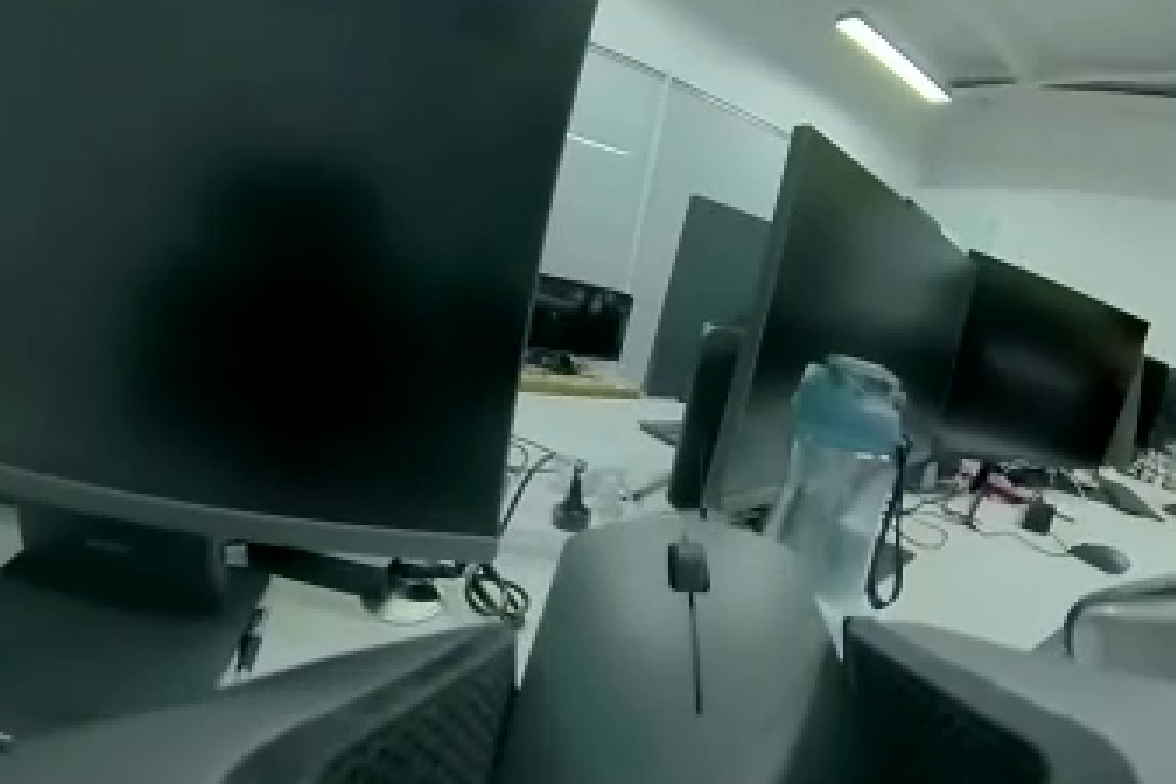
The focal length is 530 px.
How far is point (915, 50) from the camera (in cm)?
385.9
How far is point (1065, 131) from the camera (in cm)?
349.6
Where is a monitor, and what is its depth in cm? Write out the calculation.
Position in the image: (719, 243)
Edge pixels: (684, 396), (731, 213)
Span in the image = sqrt((731 - 684)^2 + (396 - 213)^2) = 189 px
Actual span: about 29.8 cm
Distance = focal length * actual span / span in the image = 530 * 29.8 / 189 = 83.6 cm
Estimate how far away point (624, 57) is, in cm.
278.0
